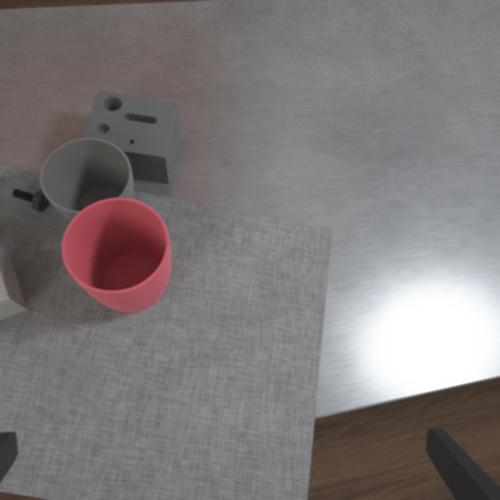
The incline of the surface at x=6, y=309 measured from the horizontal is 90°.
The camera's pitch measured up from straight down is 23°.
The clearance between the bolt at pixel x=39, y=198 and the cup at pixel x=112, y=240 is 94mm.
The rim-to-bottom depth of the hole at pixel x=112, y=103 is 18mm.
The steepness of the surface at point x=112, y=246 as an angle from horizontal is 80°.
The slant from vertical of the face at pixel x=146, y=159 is 1°.
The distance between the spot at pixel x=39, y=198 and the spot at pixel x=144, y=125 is 142mm.
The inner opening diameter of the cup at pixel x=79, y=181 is 84mm.
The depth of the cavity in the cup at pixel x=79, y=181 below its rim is 73mm.
